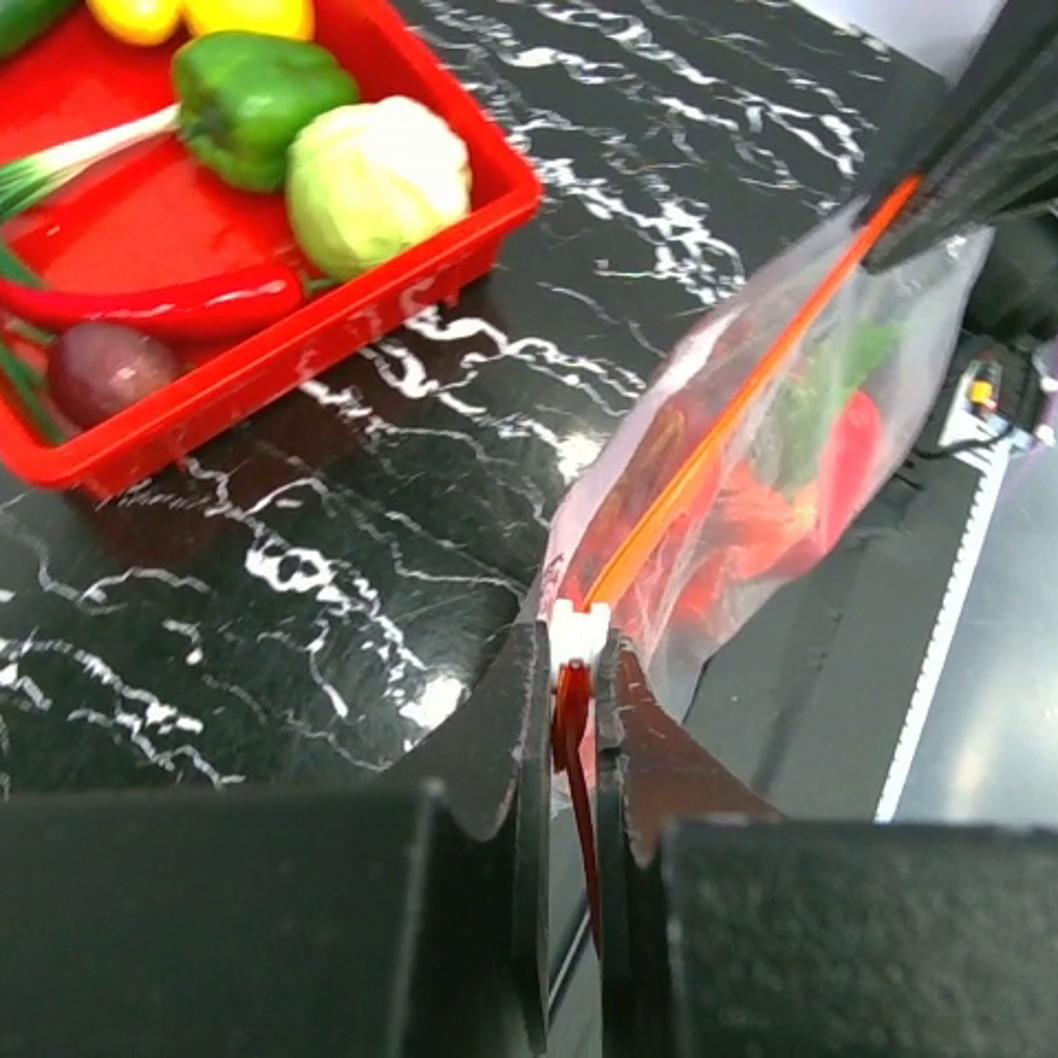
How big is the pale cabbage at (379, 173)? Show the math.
Physical size ≈ 9.9 cm
Edges: (291, 223), (455, 132)
Size in pixels = √((455 − 291)² + (223 − 132)²) = 188 px
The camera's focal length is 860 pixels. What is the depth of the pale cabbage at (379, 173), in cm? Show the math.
Depth = focal length × physical size ÷ size in pixels = 860 × 9.9 ÷ 188 = 45.3 cm
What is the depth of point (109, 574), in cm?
42.6
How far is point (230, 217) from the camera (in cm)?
49.5
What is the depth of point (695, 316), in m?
0.548
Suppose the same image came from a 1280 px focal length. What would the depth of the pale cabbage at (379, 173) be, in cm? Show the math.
Depth = focal length × physical size ÷ size in pixels = 1280 × 9.9 ÷ 188 = 67.4 cm
